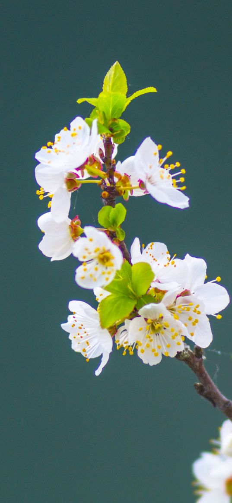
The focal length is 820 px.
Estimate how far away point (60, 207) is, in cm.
29.2
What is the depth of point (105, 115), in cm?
30.1
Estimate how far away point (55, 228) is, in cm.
30.6
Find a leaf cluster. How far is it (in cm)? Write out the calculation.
Location: (113, 104)
Edge pixels: (107, 134), (118, 62)
Size in pixels = √((118 - 107)² + (134 - 62)²) = 73 px
Physical size ≈ 2.7 cm
Depth = focal length · physical size / size in pixels = 820 · 2.7 / 73 = 30.3 cm
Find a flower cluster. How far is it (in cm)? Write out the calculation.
Location: (103, 254)
Edge pixels: (80, 100), (158, 362)
Size in pixels = √((158 - 80)² + (362 - 100)²) = 273 px
Physical size ≈ 9.8 cm
Depth = focal length · physical size / size in pixels = 820 · 9.8 / 273 = 29.4 cm
